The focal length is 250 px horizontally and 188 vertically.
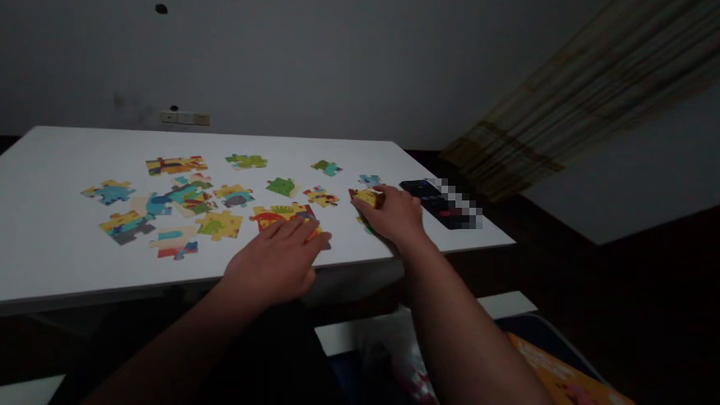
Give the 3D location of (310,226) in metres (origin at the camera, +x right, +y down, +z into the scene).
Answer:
(-0.077, 0.049, 0.390)

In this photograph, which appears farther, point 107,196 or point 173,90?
point 173,90

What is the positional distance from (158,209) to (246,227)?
0.464ft

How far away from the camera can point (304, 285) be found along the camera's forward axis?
33.1 cm

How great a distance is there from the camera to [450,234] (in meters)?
0.58

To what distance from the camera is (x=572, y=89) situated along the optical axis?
1.68 metres

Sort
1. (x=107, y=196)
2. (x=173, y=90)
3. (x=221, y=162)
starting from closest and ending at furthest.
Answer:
(x=107, y=196) < (x=221, y=162) < (x=173, y=90)

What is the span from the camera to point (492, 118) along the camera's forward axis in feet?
6.42

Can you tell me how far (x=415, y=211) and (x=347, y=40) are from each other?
5.725 ft

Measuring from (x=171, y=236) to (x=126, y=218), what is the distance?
0.250ft

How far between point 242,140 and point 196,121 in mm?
907

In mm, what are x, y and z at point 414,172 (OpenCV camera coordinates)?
(123, -99, 682)

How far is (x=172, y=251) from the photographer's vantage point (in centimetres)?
28.8

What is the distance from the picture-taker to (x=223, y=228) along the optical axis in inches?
13.58

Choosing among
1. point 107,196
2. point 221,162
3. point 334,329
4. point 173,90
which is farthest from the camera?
point 173,90

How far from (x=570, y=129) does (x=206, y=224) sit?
2.02 metres

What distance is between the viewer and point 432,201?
23.65 inches

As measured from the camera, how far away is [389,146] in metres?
0.73

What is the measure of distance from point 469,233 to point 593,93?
160.7 cm

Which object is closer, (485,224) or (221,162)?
(221,162)

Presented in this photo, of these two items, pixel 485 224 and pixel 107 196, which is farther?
pixel 485 224

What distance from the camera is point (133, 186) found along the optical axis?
0.33 metres

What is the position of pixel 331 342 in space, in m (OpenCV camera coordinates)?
(-0.064, 0.365, 0.552)
